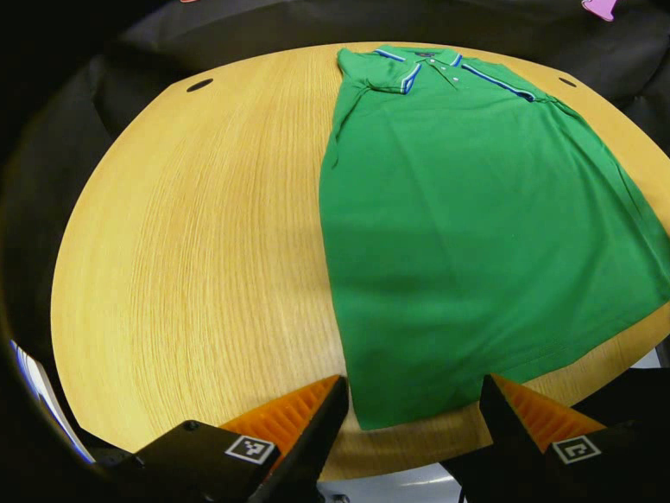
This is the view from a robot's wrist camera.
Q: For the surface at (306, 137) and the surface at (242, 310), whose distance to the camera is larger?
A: surface at (306, 137)
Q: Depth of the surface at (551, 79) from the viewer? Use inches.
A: 14.0
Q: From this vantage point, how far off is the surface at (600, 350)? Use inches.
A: 4.4
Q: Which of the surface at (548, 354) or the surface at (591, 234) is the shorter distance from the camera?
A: surface at (548, 354)
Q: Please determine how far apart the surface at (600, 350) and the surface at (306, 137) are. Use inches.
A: 12.2
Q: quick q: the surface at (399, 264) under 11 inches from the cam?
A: Yes.
